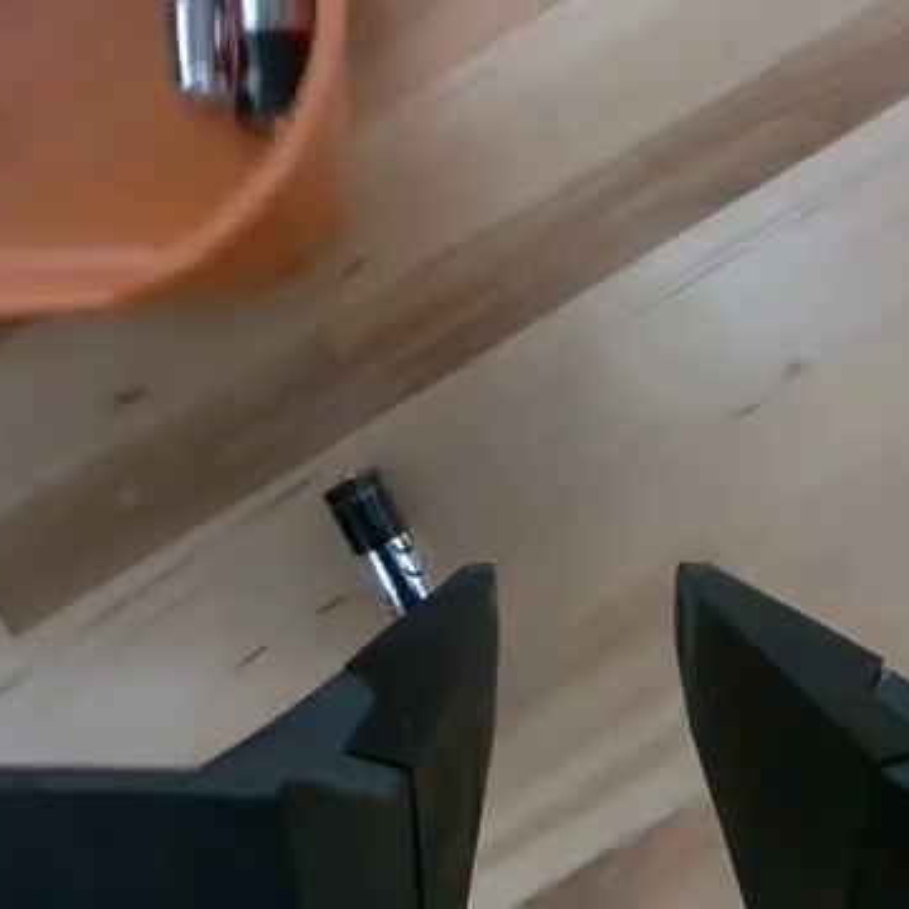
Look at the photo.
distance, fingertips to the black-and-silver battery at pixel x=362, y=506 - 5.3 cm
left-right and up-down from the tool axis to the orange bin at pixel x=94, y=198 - 8.5 cm left, 5.0 cm up
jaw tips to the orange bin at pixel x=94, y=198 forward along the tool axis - 5.3 cm
